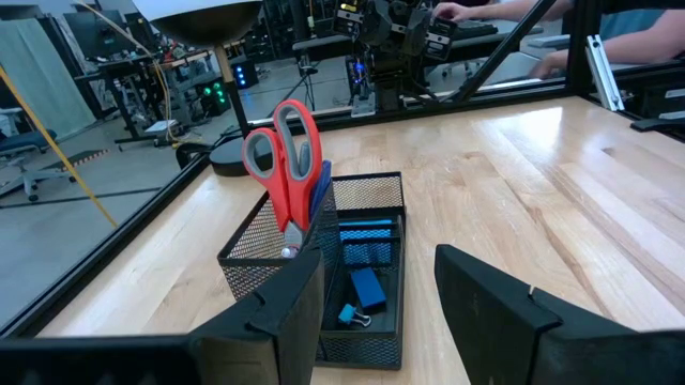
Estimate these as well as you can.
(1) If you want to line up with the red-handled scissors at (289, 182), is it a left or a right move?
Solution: left
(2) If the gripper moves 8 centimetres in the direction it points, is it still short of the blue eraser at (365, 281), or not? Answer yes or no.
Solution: yes
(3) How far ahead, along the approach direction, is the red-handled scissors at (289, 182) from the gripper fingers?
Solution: about 16.3 centimetres
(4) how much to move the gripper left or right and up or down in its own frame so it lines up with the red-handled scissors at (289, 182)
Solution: 5.5 centimetres to the left, then 2.8 centimetres down
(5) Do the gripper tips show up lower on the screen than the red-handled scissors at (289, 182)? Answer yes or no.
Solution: yes
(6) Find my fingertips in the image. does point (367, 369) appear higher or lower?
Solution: lower
